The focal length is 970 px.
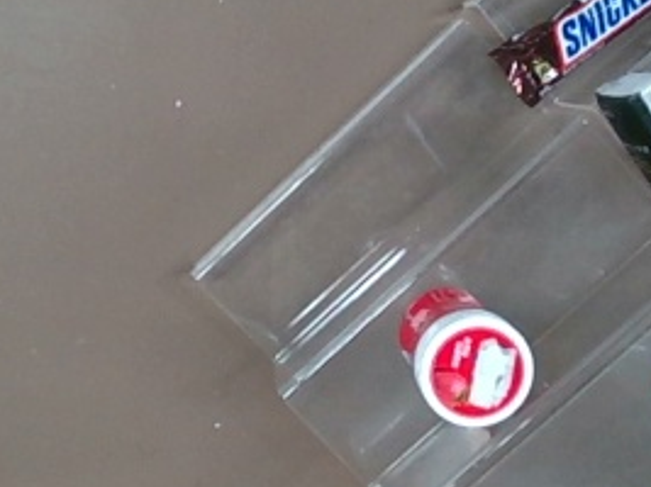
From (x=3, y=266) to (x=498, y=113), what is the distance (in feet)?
1.065

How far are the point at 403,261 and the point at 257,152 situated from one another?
11.3 cm

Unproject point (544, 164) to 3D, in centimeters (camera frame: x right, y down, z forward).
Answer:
(13.3, -4.8, 59.8)

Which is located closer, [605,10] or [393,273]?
[605,10]

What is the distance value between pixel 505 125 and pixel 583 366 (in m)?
0.152

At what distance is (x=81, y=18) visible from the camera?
0.583 m

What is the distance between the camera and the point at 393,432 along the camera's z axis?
604 mm

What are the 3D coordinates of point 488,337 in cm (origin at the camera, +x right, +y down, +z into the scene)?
(6.8, 4.0, 41.3)

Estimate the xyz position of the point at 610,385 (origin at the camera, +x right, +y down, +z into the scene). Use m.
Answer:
(0.155, 0.078, 0.540)

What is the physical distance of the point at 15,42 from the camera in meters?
0.584

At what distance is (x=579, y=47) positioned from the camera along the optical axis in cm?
51.6

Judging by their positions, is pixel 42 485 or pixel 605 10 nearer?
pixel 605 10

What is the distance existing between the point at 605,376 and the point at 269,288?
206 mm

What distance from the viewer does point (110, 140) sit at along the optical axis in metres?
0.595

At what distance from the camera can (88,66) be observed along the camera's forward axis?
58.7cm

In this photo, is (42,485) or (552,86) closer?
(552,86)

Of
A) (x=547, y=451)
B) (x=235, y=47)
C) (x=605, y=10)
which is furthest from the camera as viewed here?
(x=235, y=47)

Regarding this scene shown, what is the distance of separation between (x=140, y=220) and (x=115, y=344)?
0.082m

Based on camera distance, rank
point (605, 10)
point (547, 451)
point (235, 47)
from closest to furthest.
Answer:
point (605, 10)
point (547, 451)
point (235, 47)

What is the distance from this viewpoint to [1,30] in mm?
582

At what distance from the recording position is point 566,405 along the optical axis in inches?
21.44

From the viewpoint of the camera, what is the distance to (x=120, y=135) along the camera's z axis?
0.595 metres

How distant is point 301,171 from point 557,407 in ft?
0.671
